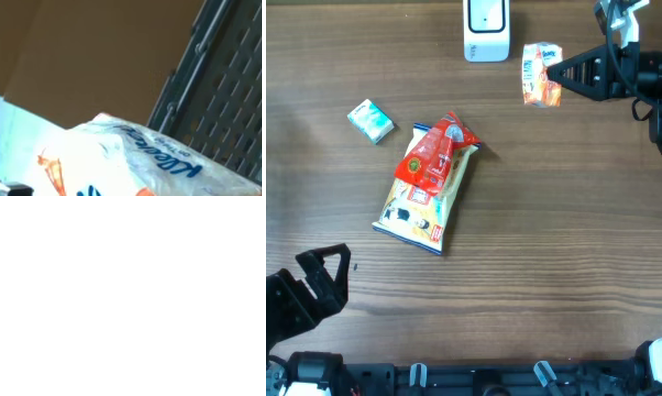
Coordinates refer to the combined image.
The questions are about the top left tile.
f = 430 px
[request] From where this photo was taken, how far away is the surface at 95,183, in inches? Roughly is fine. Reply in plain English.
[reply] The surface at 95,183 is at a depth of 4 inches.
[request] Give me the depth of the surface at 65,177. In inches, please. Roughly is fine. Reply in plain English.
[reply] From the lens, the surface at 65,177 is about 4 inches away.
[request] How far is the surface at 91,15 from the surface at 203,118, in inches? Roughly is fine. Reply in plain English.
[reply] Between the surface at 91,15 and the surface at 203,118, the distance is 18 inches.
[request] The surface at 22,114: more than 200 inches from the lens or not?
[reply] No.
